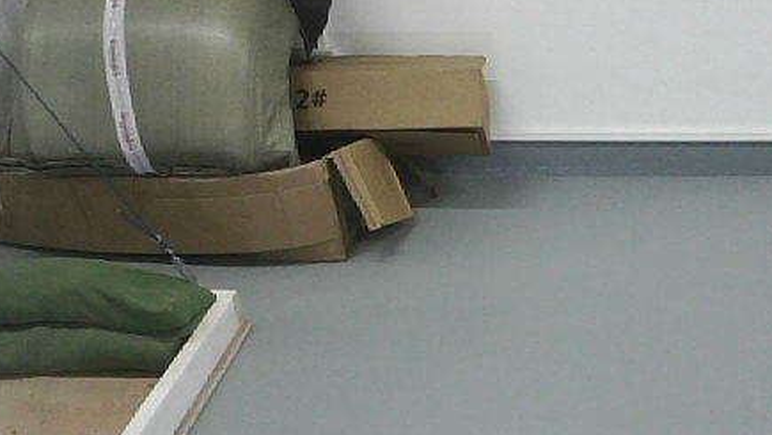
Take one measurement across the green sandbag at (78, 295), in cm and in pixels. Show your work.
Real span: about 13.2 cm
Endpoints: (77, 324), (81, 258)
Apparent span = sqrt((81 - 77)^2 + (324 - 258)^2) = 66 px
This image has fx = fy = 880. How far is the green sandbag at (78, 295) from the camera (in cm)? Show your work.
Distance from the camera = focal length * real span / apparent span = 880 * 13.2 / 66 = 176.0 cm
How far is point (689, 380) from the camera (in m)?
1.698
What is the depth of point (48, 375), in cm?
172.9
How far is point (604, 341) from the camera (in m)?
1.820
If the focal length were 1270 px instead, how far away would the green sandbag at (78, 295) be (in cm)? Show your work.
Distance from the camera = focal length * real span / apparent span = 1270 * 13.2 / 66 = 254.0 cm
